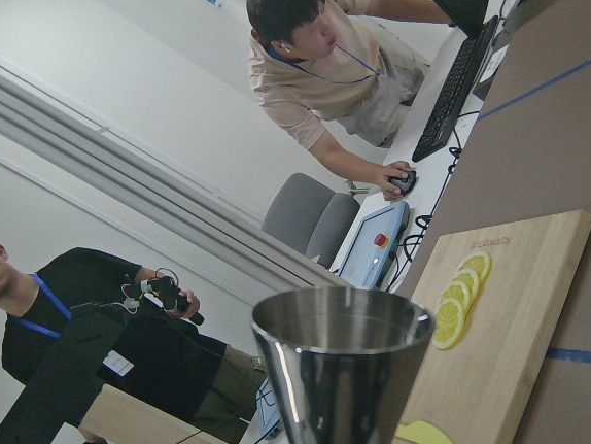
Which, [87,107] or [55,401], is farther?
[87,107]

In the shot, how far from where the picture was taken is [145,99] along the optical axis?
8.629 ft

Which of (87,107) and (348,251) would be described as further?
(87,107)

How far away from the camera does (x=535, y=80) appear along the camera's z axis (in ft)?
2.337

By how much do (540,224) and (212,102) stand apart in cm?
245.8

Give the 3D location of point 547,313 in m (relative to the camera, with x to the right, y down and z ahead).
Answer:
(0.226, 0.082, 0.425)

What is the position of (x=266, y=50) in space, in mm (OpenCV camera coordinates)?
(-89, -520, 1470)

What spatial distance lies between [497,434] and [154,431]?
0.978 m

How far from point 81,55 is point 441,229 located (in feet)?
8.072

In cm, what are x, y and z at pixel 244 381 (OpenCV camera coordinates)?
(-17.4, 54.5, 162.6)

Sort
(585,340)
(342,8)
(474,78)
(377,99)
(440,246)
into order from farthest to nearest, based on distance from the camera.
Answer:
(377,99), (342,8), (474,78), (440,246), (585,340)

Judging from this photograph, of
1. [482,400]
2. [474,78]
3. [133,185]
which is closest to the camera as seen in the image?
[482,400]

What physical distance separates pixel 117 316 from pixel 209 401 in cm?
56.1

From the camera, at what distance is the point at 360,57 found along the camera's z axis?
161.4 cm

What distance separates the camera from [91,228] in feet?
8.055

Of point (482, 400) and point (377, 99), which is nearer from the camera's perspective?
point (482, 400)

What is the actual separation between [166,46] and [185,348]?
183.0cm

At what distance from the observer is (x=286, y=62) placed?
59.11 inches

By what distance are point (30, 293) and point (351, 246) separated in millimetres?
1093

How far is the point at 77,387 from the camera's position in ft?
3.698

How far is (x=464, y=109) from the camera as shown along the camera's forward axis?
1178 mm

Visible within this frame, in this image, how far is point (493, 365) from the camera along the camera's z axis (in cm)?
44.5

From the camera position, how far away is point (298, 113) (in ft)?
4.953
